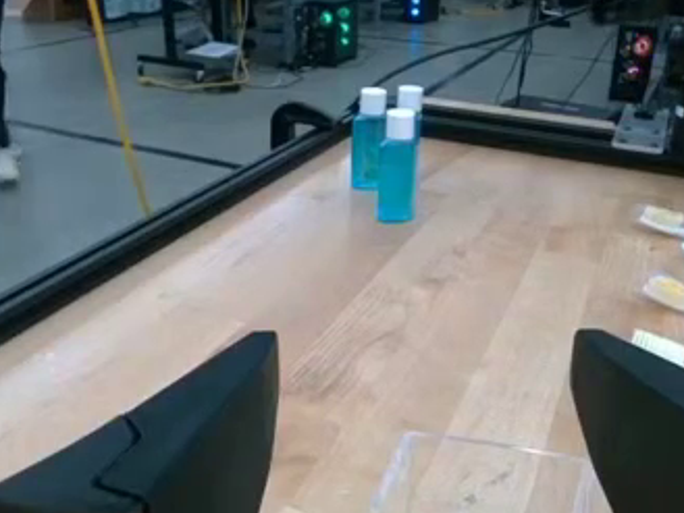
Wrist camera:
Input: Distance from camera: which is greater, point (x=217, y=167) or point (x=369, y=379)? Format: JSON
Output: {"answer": "point (x=217, y=167)"}
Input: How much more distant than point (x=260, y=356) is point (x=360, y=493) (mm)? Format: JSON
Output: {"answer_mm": 203}
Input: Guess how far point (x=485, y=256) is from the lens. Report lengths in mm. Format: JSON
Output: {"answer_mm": 503}
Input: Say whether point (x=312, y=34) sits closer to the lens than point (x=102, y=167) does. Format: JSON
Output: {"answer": false}
